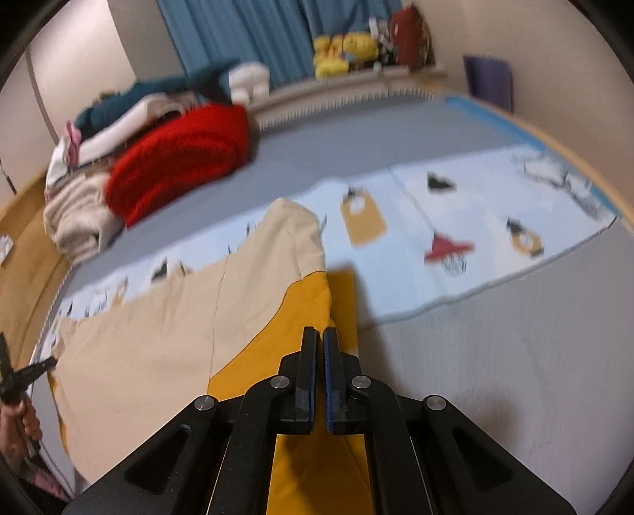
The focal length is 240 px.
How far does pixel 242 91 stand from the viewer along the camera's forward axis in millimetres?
914

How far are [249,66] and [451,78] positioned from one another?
3.277ft

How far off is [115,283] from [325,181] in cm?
63.4

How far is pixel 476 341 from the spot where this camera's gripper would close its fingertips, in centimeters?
18.4

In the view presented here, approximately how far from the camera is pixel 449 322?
23.0 cm

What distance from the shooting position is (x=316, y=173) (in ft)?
1.722

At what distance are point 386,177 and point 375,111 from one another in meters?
0.540

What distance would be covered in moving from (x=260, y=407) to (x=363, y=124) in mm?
819

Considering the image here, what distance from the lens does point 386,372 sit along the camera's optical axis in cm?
21.8

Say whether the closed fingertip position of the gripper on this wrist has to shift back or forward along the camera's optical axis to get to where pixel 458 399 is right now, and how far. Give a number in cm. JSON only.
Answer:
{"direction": "forward", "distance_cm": 4.7}

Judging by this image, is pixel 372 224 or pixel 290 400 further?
pixel 372 224

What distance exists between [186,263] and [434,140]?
2.120 ft

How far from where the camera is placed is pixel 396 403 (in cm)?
6.4

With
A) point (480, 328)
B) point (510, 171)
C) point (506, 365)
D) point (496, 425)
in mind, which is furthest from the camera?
point (510, 171)

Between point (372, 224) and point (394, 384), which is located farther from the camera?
point (372, 224)

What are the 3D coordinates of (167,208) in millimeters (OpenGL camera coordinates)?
(-525, 211, -715)

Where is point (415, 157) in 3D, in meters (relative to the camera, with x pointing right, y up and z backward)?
(0.213, 0.242, -0.465)

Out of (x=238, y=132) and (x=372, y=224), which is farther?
(x=238, y=132)

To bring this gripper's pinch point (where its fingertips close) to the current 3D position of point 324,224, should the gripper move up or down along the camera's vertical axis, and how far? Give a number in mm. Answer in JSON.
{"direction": "up", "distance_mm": 109}

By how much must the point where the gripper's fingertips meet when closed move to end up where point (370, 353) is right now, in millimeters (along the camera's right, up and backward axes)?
(53, -51, -107)

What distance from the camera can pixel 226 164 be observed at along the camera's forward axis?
0.665m

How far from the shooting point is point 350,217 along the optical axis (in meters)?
0.386

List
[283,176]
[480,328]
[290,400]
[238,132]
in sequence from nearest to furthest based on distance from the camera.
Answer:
[290,400]
[480,328]
[283,176]
[238,132]

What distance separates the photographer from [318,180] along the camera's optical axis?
49.9cm

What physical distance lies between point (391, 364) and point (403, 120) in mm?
736

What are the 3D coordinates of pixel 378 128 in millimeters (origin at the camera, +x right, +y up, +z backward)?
(182, 419, -631)

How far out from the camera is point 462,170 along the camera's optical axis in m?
0.393
